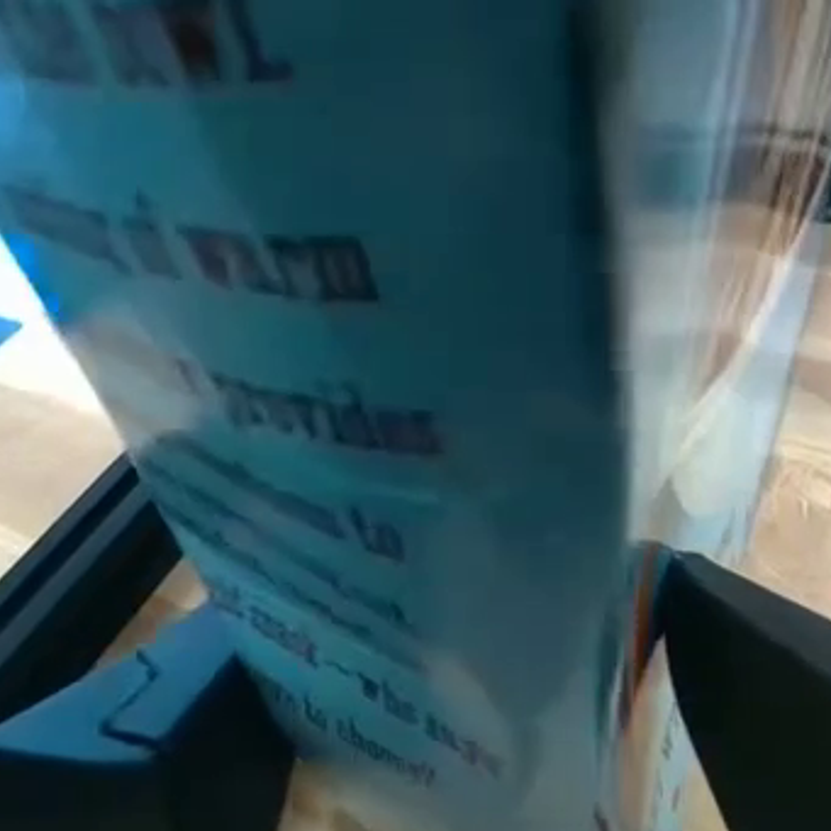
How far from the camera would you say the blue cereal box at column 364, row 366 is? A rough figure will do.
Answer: 48mm
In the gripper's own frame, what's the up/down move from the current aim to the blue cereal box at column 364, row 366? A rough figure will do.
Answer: Up: 43mm
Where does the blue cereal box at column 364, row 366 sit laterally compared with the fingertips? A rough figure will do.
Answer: Left: 13mm
